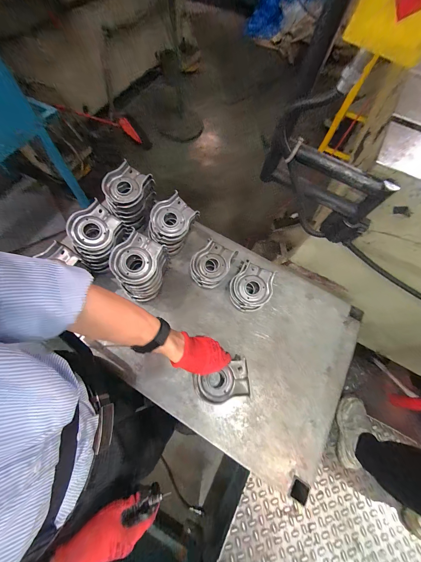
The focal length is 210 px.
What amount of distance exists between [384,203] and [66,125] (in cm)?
197.9

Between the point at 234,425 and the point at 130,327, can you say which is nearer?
the point at 130,327

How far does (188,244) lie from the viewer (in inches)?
26.98

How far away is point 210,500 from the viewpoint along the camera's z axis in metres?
1.011

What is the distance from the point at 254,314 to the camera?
610 mm

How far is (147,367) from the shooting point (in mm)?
540

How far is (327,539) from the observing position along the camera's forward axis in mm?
768

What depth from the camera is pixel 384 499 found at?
83.0 centimetres

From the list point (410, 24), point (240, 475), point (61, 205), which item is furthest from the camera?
point (61, 205)

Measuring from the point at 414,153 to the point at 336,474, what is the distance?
111.4cm

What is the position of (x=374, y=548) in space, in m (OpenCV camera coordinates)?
(0.584, 0.954, 0.766)

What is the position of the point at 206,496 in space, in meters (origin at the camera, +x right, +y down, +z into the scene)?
(-0.021, 1.026, 1.023)

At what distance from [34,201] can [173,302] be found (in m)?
1.386

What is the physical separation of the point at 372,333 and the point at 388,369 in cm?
30.4

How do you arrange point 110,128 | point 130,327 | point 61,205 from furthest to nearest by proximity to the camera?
point 110,128
point 61,205
point 130,327

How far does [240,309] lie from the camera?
601 mm

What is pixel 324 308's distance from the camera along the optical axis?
63.2 cm

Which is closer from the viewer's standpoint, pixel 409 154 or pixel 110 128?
pixel 409 154

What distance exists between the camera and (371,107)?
52.0 cm

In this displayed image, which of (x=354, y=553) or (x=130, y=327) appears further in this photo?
(x=354, y=553)

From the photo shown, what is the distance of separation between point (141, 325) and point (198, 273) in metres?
0.288

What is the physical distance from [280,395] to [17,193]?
182.4 cm

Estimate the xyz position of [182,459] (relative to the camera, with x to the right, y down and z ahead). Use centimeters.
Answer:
(-13.8, 89.8, 107.9)
